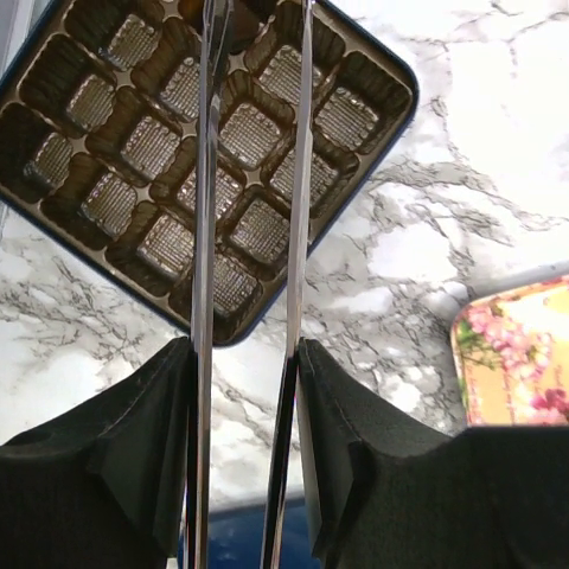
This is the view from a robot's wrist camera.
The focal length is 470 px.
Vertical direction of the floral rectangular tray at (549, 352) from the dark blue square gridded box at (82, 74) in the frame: down
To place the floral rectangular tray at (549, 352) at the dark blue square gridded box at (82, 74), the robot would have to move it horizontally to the left in the image.
